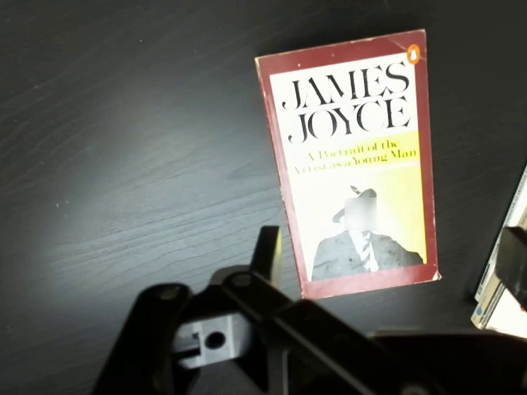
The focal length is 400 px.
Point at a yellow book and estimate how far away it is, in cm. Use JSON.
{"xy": [353, 148], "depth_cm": 26.2}
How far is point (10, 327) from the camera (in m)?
0.33
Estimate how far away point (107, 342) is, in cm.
34.0
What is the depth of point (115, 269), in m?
0.31
